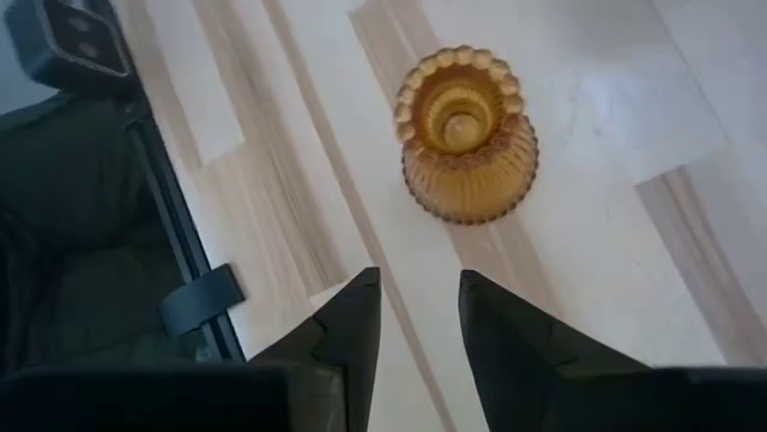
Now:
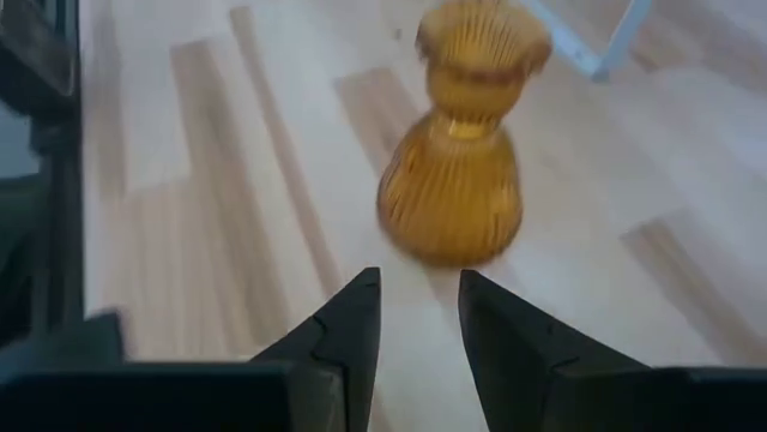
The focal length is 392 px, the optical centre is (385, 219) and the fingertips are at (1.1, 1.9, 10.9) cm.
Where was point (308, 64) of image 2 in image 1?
out of view
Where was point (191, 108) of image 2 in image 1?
[227, 68]
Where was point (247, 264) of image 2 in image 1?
[307, 229]
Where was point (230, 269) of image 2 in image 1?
[296, 233]
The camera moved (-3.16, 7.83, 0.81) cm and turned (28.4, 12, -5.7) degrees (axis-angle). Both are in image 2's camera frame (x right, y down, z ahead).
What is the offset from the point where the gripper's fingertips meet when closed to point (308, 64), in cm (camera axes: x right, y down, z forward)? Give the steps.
In image 1: out of view, so can't triangulate
Estimated depth ≈ 23.9 cm
Right of the camera = (x - centre x) · depth / focal length = (308 - 385) · 23.9 / 392 = -4.7 cm
Down from the camera = (y - centre y) · depth / focal length = (64 - 219) · 23.9 / 392 = -9.5 cm
From the fingertips = (right, down, depth) - fingertips = (-4.7, -9.5, 23.9) - (1.1, 1.9, 10.9) = (-5.8, -11.4, 13.0) cm
Between the fingers? no
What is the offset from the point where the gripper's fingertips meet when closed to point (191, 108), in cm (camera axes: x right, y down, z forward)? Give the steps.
In image 1: (227, 68)
Lens distortion: small
Corrected for the turn = (227, 68) rotated by (-28.4, -12, 5.7) degrees = (144, 245)
Parallax in y = 245 - 108 = 137 px
Pixels from centre = 245 - 219 = 26 px
Depth = (focal length · move down - pixels from centre · move ahead) / parallax = (392 · 7.83 - 26 · 0.81) / 137 = (3069.36 - 21.06) / 137 = 3048.3 / 137 = 22.3 cm
Right of the camera ≈ -11.2 cm
Down from the camera ≈ -6.4 cm
From the fingertips = (right, down, depth) - fingertips = (-11.2, -6.4, 22.3) - (1.1, 1.9, 10.9) = (-12.3, -8.3, 11.4) cm
Between the fingers? no
